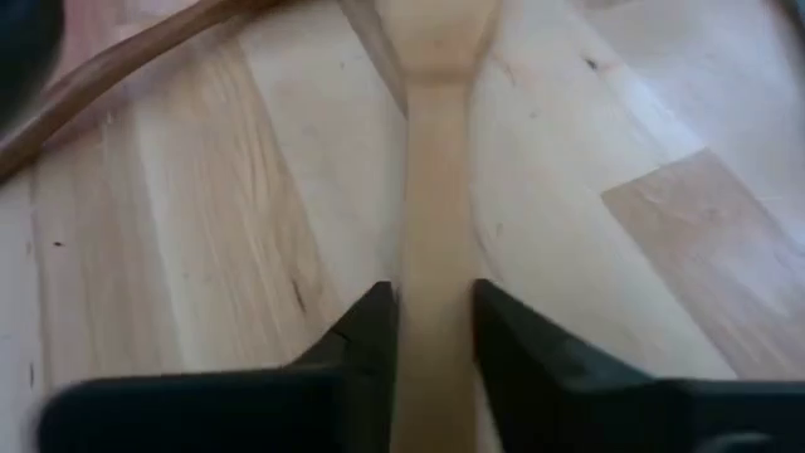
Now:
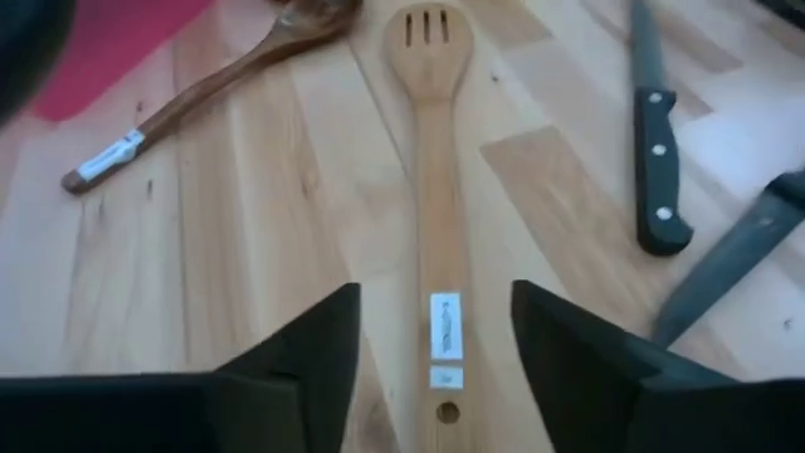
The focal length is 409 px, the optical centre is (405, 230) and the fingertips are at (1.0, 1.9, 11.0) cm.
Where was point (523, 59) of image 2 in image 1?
[623, 28]
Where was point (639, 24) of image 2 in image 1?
out of view
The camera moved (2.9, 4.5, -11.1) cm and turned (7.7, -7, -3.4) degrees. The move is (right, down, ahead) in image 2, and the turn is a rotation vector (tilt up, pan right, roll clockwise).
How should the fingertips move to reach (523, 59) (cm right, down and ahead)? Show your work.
Match in image 1: (623, 28)
Lens distortion: small
With the camera's turn undone = (623, 28) rotated by (-7.7, 7, 3.4) degrees = (688, 95)
Shift in x = 688 - 523 = 165 px
Pixels from centre = 688 - 405 = 283 px
Depth = (focal length * move right - pixels from centre * move ahead) / shift = (409 * 2.9 - 283 * (-11.1)) / 165 = (1186.1 - (-3141.3)) / 165 = 4327.4 / 165 = 26.2 cm
Right of the camera = (x - centre x) * depth / focal length = (523 - 405) * 26.2 / 409 = 7.6 cm
Down from the camera = (y - centre y) * depth / focal length = (59 - 230) * 26.2 / 409 = -11.0 cm
From the fingertips = (right, down, depth) - fingertips = (7.6, -11.0, 26.2) - (1.0, 1.9, 11.0) = (6.6, -12.9, 15.2) cm
Between the fingers? no
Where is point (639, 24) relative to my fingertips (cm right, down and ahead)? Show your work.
Match in image 1: out of view, so can't triangulate
Estimated depth ~ 27.1 cm
Right of the camera ~ 15.8 cm
Down from the camera ~ -13.8 cm
From the fingertips = (right, down, depth) - fingertips = (15.8, -13.8, 27.1) - (1.0, 1.9, 11.0) = (14.8, -15.7, 16.1) cm
Between the fingers? no
